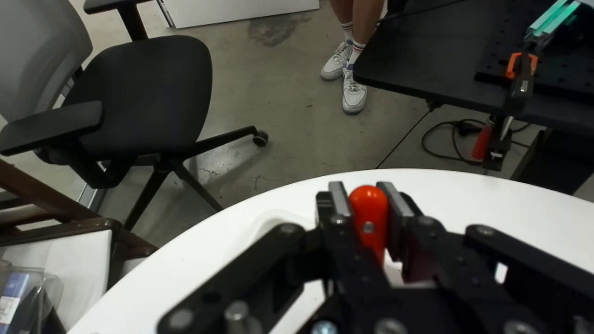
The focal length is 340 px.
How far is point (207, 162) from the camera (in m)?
1.529
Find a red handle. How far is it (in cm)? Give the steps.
Location: (369, 215)
Endpoints: (365, 185), (383, 260)
Size in pixels = √((383 - 365)² + (260 - 185)²) = 77 px
True size ≈ 3.4 cm
Distance = focal length · true size / size in pixels = 340 · 3.4 / 77 = 15.0 cm
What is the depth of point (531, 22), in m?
0.467
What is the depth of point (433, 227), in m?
0.126
